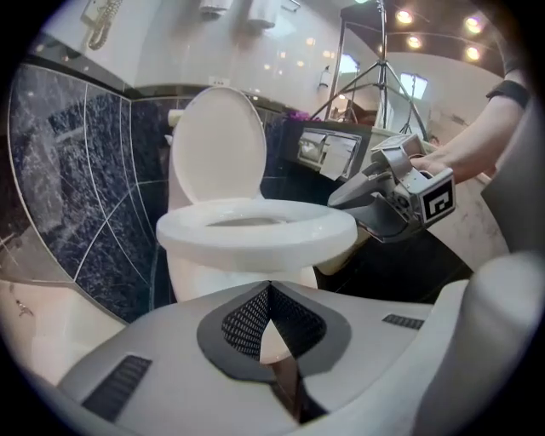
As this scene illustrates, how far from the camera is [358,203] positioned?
17.7 cm

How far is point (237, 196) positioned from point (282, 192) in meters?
0.543

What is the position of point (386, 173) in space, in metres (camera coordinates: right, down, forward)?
(0.169, -0.062, 0.143)

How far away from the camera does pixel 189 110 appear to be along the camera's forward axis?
0.318 metres

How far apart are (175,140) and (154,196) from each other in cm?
41.8

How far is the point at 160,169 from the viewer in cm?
51.7

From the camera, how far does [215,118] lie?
1.241ft

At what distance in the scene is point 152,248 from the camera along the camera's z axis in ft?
1.968

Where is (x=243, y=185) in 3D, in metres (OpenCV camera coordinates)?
(-0.102, -0.127, 0.514)

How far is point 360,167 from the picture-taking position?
39.4cm

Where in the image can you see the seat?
[255,235]

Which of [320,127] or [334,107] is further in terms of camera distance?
[334,107]

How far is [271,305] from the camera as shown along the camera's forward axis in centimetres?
9.8

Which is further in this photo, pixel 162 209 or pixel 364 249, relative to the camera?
pixel 364 249

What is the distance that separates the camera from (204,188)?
443 millimetres

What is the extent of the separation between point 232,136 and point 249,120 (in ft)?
0.312

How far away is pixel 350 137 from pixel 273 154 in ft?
1.598

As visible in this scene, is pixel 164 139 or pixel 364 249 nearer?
pixel 164 139
